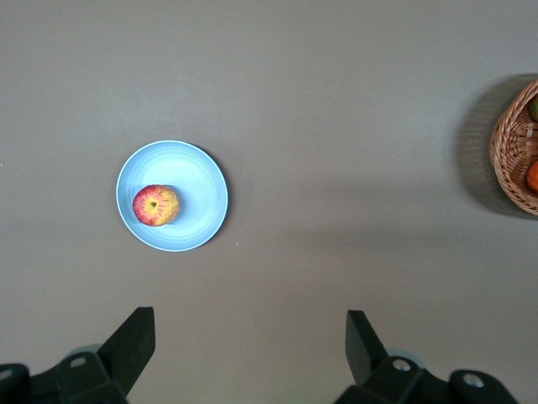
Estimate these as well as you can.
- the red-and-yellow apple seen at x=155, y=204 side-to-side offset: Left: 18.3 cm
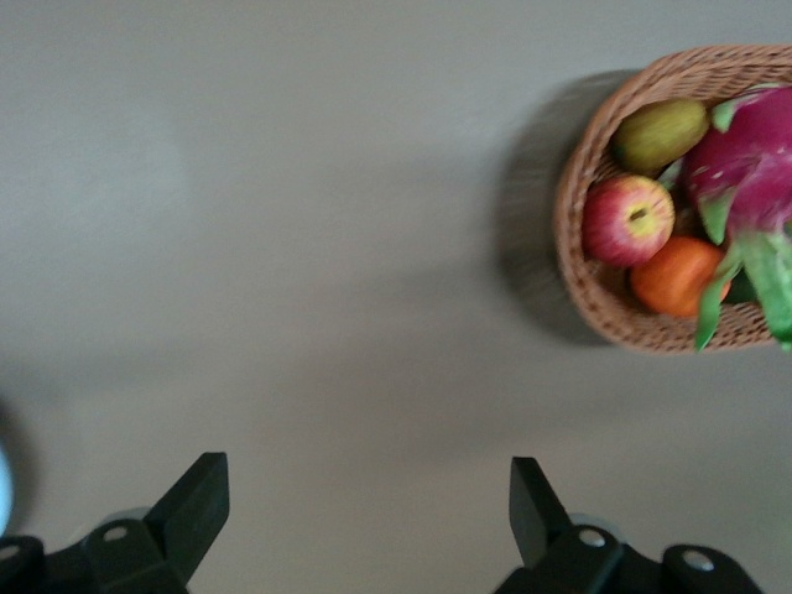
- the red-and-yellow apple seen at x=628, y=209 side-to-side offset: Right: 18.1 cm
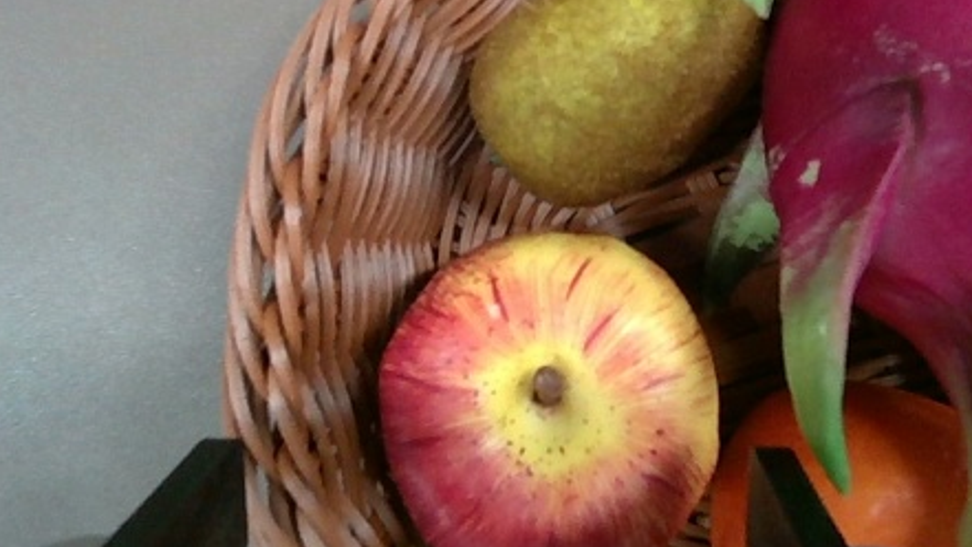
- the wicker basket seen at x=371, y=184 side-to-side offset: Left: 2.8 cm
